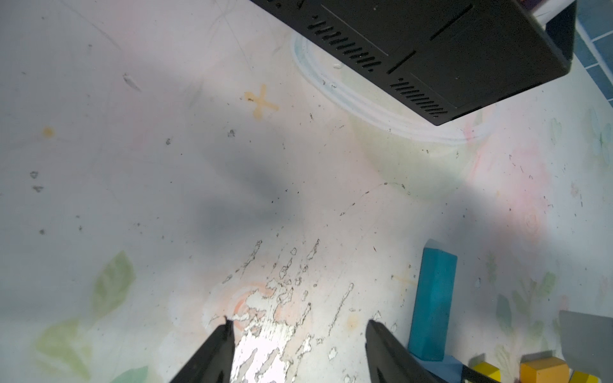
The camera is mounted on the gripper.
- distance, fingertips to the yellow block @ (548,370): 15 inches.
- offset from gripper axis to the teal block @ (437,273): Right 5 inches / down 2 inches.
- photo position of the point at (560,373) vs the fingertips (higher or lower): Lower.
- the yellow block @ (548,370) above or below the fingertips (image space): Below.
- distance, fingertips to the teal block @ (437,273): 6 inches.
